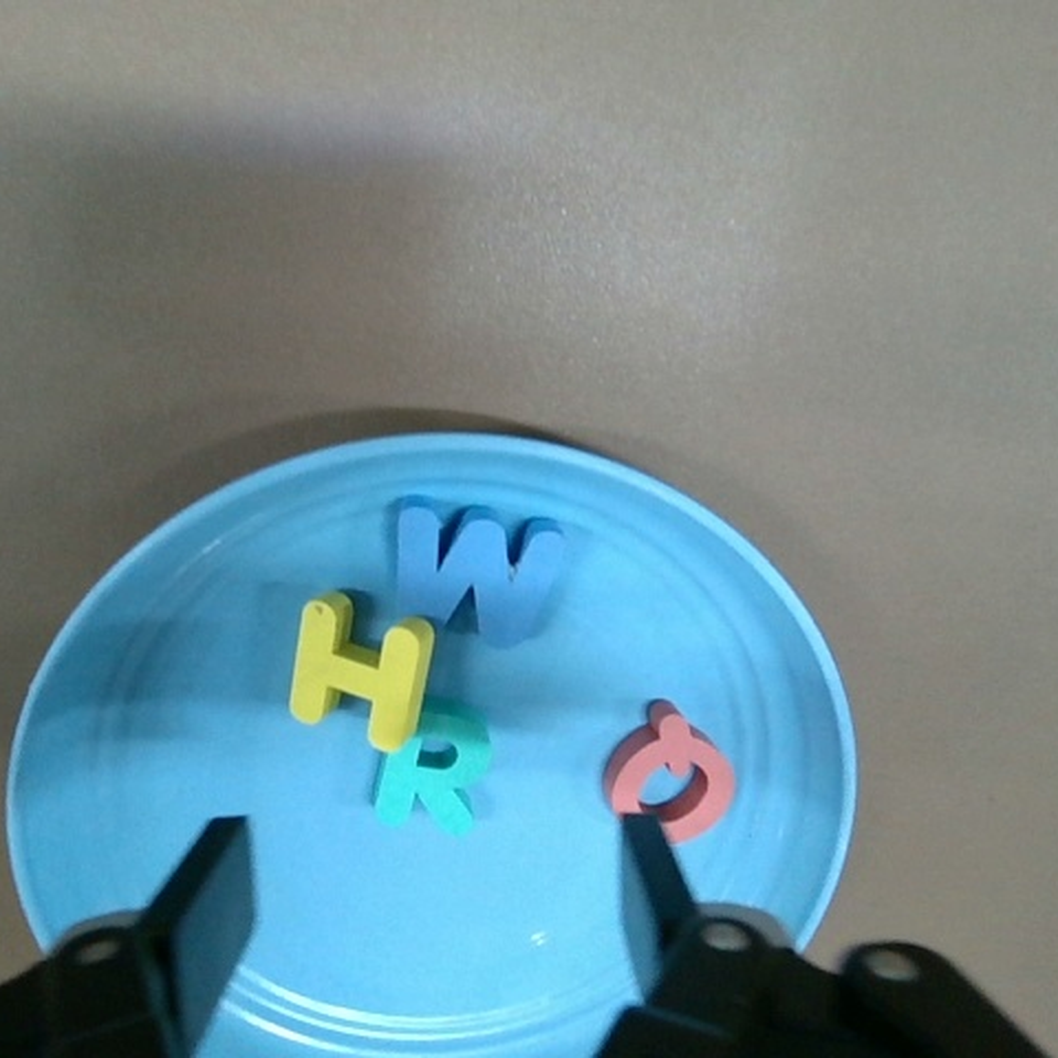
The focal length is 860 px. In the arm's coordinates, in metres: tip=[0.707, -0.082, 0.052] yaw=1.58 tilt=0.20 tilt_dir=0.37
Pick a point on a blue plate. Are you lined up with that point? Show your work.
Blue plate: pixel (115, 664)
Where the gripper would land: (432, 731)
Error right in the picture ≈ -0.070 m
Error up in the picture ≈ 0.023 m
Picture right, in the arm's axes = (cos(yaw), sin(yaw)) = (cos(1.58), sin(1.58)) = (-0.009, 1.000)
Picture up, in the arm's axes = (-sin(yaw), cos(yaw)) = (-1.000, -0.009)
Move = error right * picture right + error up * picture up = -0.070 * (-0.009, 1.000) + 0.023 * (-1.000, -0.009) = (-0.022, -0.070) m
Target = tip + move = (0.707, -0.082) + (-0.022, -0.070) = (0.685, -0.152) m
Distance to move = sqrt((-0.022)^2 + (-0.070)^2) = 0.073 m
Lined up (within 0.02 m)? 0.073 >= 0.02, so no
